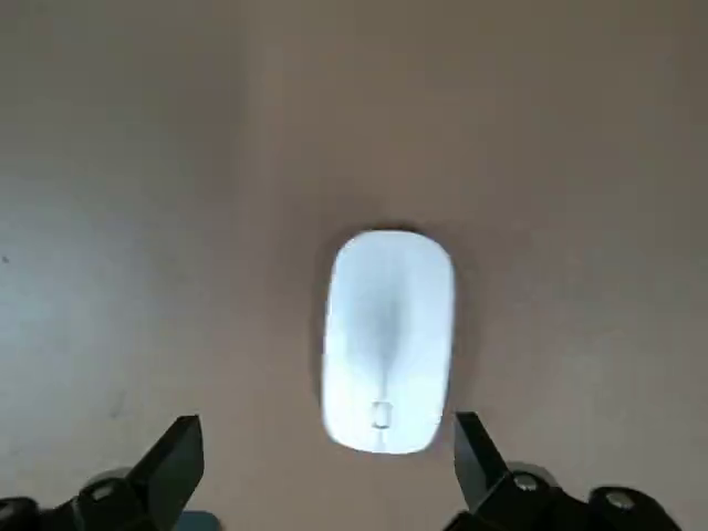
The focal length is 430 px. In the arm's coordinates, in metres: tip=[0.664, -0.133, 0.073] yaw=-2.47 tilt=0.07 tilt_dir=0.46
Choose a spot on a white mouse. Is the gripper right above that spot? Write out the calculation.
White mouse: pixel (392, 287)
Spot straight below the gripper: (347, 363)
Error right in the image ≈ 0.023 m
Error up in the image ≈ 0.038 m
Image right, in the arm's axes = (cos(yaw), sin(yaw)) = (cos(-2.47), sin(-2.47)) = (-0.783, -0.622)
Image up, in the arm's axes = (-sin(yaw), cos(yaw)) = (0.622, -0.783)
Move = error right * image right + error up * image up = 0.023 * (-0.783, -0.622) + 0.038 * (0.622, -0.783) = (0.006, -0.044) m
Target = tip + move = (0.664, -0.133) + (0.006, -0.044) = (0.670, -0.177) m
Length of the move = sqrt(0.006^2 + (-0.044)^2) = 0.044 m
Lined up (within 0.02 m)? 0.044 >= 0.02, so no
